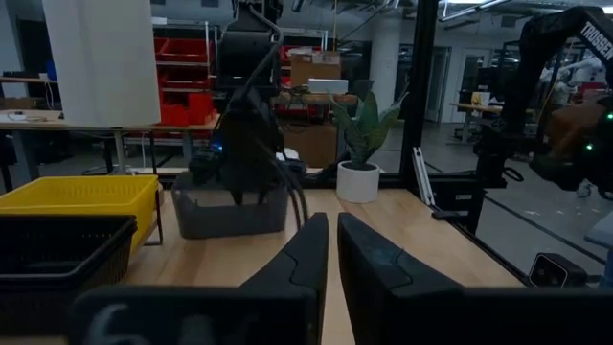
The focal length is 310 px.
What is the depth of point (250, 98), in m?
0.358
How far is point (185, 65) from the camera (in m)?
3.604
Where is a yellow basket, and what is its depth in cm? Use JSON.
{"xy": [79, 195], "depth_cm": 44.5}
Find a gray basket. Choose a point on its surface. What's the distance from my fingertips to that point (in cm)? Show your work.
Where the fingertips would meet: pixel (337, 229), depth ~ 11.0 cm
Gray basket: pixel (209, 216), depth ~ 50.8 cm
Forward = object depth - fingertip depth = 50.8 - 11.0 = 39.8 cm
Right of the fingertips ~ -17.4 cm
Down from the fingertips ~ 4.7 cm
Distance = sqrt(forward**2 + right**2 + down**2) = sqrt(39.8**2 + (-17.4)**2 + 4.7**2) = 43.7 cm
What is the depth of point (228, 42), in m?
0.376
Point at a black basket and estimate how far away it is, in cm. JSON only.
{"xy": [64, 252], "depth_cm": 35.2}
